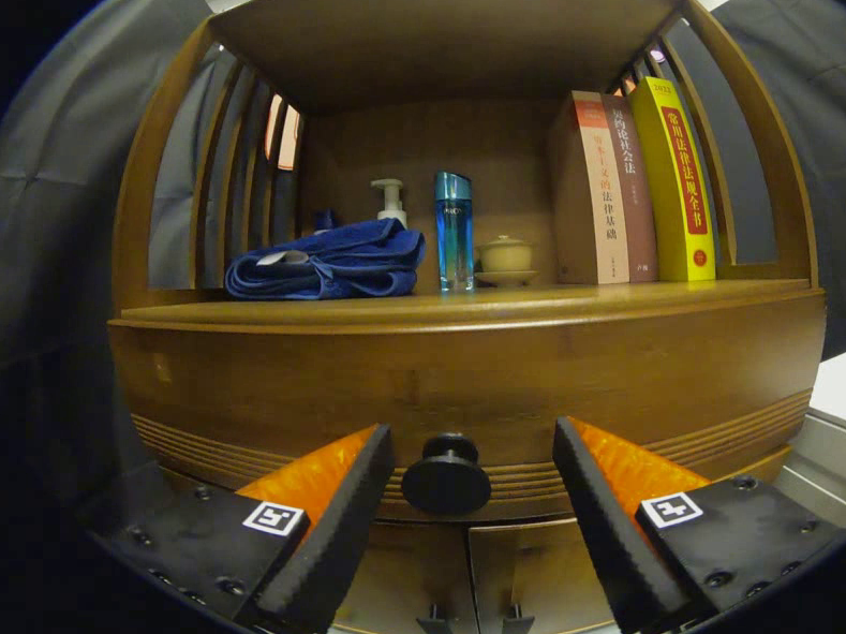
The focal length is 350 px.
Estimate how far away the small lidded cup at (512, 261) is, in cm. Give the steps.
Physical size ~ 8.2 cm
Edge pixels: (479, 261), (533, 261)
Size in pixels = 533 - 479 = 54 px
Depth = focal length * physical size / size in pixels = 350 * 8.2 / 54 = 53.1 cm
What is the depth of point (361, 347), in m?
0.199
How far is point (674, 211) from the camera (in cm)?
34.6
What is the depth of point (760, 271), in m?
0.249
